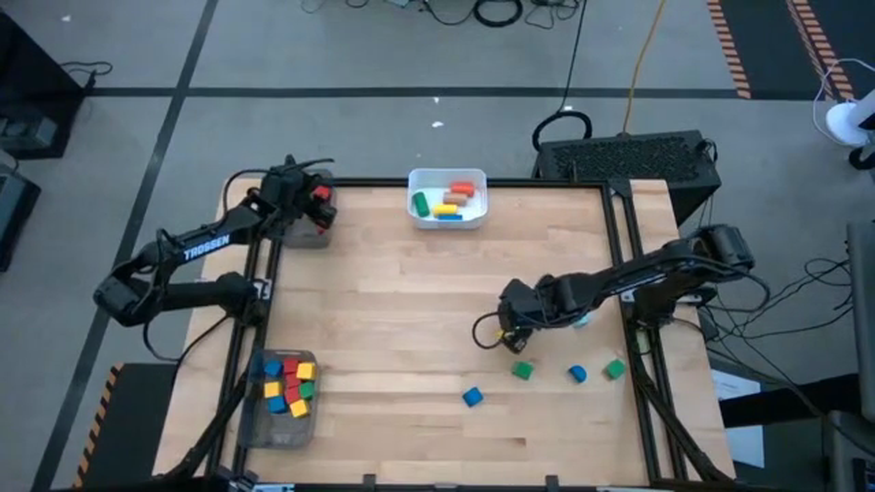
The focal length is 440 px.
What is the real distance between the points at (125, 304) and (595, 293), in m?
0.741
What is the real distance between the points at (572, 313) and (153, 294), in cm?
68.1
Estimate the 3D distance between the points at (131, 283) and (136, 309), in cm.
5.6
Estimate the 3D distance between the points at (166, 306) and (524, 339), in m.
0.669
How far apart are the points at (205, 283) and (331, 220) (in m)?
0.287
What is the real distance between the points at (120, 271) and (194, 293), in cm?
12.6
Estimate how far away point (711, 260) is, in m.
0.687
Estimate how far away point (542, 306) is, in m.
0.788
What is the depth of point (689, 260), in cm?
65.4
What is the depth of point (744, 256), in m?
0.655
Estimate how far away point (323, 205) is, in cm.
98.6
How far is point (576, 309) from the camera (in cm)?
73.6
